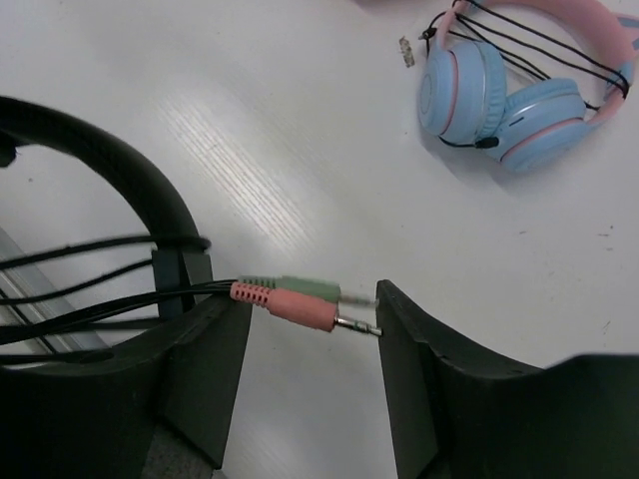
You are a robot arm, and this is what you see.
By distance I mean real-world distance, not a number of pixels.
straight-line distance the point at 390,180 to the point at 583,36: 24.0cm
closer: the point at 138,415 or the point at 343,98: the point at 138,415
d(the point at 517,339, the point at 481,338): 3.4cm
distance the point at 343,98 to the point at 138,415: 34.9cm
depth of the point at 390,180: 36.4cm
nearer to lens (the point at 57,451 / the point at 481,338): the point at 57,451
